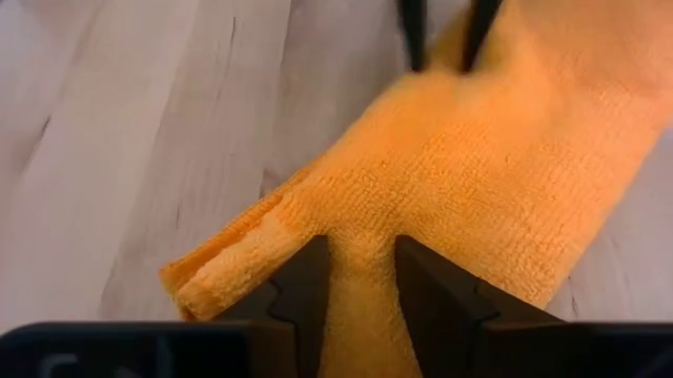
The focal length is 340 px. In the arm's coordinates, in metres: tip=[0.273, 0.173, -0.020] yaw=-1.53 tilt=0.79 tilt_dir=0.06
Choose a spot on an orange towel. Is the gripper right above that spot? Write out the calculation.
Orange towel: pixel (485, 162)
Spot straight below the gripper: (367, 249)
Gap right in the picture ≈ 0.041 m
Gap up in the picture ≈ 0.029 m
Picture right, in the arm's axes = (cos(yaw), sin(yaw)) = (cos(-1.53), sin(-1.53)) = (0.041, -0.999)
Picture up, in the arm's axes = (-sin(yaw), cos(yaw)) = (0.999, 0.041)
Move = gap right · picture right + gap up · picture up = 0.041 · (0.041, -0.999) + 0.029 · (0.999, 0.041) = (0.031, -0.040) m
Goal = tip + move = (0.273, 0.173) + (0.031, -0.040) = (0.304, 0.133) m
Length of the move = √(0.031² + (-0.040)²) = 0.051 m
Lined up (within 0.02 m)? 0.051 ≥ 0.02, so no
